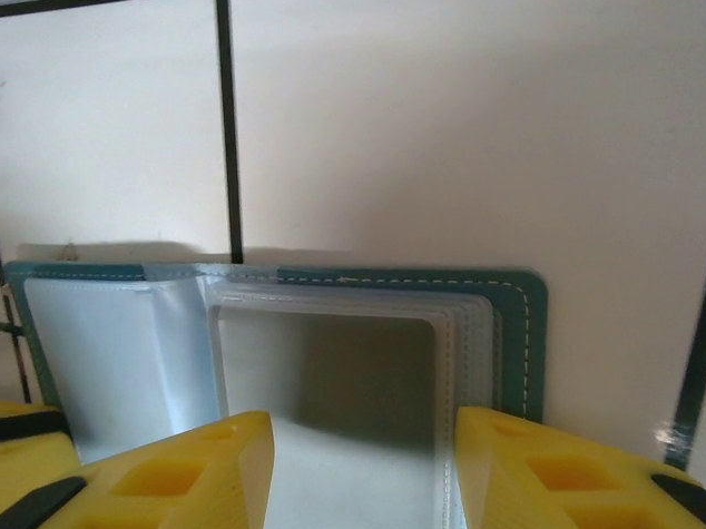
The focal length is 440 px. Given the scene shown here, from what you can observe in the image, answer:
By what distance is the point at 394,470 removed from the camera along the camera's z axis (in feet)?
0.327

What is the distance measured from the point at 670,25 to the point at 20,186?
0.557 feet

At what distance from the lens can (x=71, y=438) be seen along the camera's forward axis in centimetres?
14.4

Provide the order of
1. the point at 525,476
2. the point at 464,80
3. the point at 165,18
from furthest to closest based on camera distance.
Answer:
the point at 165,18, the point at 464,80, the point at 525,476

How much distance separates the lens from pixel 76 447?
144 millimetres

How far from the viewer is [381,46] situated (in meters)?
0.087

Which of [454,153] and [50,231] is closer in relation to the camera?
[454,153]

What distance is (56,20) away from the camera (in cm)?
11.6

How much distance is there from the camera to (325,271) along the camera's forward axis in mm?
103

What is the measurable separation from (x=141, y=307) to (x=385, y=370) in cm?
6.4

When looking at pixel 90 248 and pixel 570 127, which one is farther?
pixel 90 248

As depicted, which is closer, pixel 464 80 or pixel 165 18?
pixel 464 80

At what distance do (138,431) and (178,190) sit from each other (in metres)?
0.070

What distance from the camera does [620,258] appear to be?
0.081 meters

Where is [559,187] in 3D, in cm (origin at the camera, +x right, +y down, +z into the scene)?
(3.9, -1.4, 8.2)

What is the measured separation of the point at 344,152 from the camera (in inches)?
3.76

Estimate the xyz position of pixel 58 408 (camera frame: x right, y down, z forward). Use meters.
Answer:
(-0.099, 0.048, 0.145)

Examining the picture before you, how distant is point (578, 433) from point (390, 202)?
0.206 ft

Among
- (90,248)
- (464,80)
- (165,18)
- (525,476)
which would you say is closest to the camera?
(525,476)

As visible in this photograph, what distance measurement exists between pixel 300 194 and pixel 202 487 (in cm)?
6.3

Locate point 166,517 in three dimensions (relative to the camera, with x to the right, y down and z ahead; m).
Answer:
(-0.024, 0.032, 0.055)

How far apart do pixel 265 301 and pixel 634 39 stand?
0.282ft

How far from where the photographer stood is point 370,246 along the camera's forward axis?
99mm
